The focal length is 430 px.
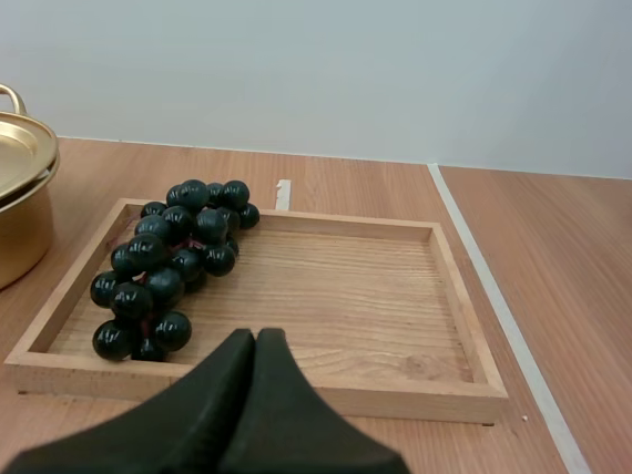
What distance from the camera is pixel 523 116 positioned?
1.511ft

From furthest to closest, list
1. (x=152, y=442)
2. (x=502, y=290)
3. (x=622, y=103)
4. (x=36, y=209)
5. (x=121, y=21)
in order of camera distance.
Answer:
(x=622, y=103), (x=121, y=21), (x=502, y=290), (x=36, y=209), (x=152, y=442)

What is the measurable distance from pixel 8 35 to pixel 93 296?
1.106ft

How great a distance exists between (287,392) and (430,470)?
0.17m

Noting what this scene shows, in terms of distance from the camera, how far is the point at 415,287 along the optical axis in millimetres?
313

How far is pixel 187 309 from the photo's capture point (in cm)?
27.5

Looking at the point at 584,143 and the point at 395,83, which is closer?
the point at 395,83

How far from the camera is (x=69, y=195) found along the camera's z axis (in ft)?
1.25

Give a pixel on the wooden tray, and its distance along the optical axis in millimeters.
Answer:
(393, 292), 306 millimeters

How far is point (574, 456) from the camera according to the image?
0.754 ft

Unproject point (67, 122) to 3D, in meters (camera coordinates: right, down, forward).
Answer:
(-0.273, -0.126, 0.459)

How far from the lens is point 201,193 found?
28.0cm

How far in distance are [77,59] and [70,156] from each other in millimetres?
98

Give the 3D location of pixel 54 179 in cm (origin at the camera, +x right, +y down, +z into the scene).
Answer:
(-24.8, -5.4, 39.9)

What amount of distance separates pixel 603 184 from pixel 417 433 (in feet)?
1.35

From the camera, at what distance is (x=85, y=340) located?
0.814 ft

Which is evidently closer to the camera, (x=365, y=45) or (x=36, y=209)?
(x=36, y=209)

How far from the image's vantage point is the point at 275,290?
0.30 metres
